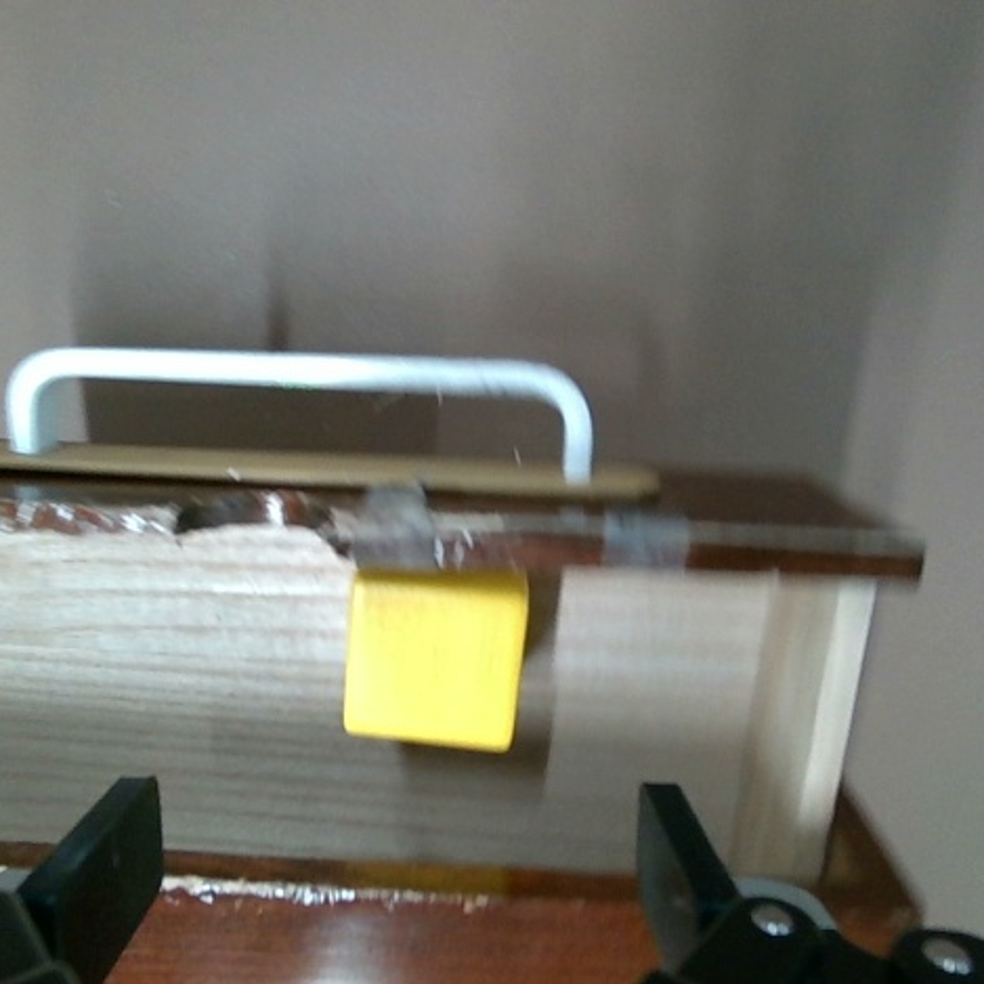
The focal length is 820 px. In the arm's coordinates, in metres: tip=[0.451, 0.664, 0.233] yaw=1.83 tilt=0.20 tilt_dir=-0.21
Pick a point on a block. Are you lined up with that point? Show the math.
Block: at (437, 657)
Spot straight below the gripper: (441, 651)
Gap right in the image: about -0.001 m
Gap up in the image: about -0.002 m
Image right, in the arm's axes = (cos(yaw), sin(yaw)) = (cos(1.83), sin(1.83)) = (-0.256, 0.967)
Image up, in the arm's axes = (-sin(yaw), cos(yaw)) = (-0.967, -0.256)
Move = gap right * image right + gap up * image up = -0.001 * (-0.256, 0.967) + (-0.002) * (-0.967, -0.256) = (0.002, 0.000) m
Target = tip + move = (0.451, 0.664) + (0.002, 0.000) = (0.453, 0.664) m
Length of the move = sqrt(0.002^2 + 0.000^2) = 0.002 m
Lined up (within 0.02 m)? 0.002 < 0.02, so yes
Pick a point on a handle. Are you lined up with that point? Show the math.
Handle: at (298, 376)
Spot straight below the gripper: (441, 651)
Gap right in the image: about -0.039 m
Gap up in the image: about 0.076 m
Image right, in the arm's axes = (cos(yaw), sin(yaw)) = (cos(1.83), sin(1.83)) = (-0.256, 0.967)
Image up, in the arm's axes = (-sin(yaw), cos(yaw)) = (-0.967, -0.256)
Move = gap right * image right + gap up * image up = -0.039 * (-0.256, 0.967) + 0.076 * (-0.967, -0.256) = (-0.064, -0.057) m
Target = tip + move = (0.451, 0.664) + (-0.064, -0.057) = (0.387, 0.607) m
Length of the move = sqrt((-0.064)^2 + (-0.057)^2) = 0.086 m
Lined up (within 0.02 m)? 0.086 >= 0.02, so no
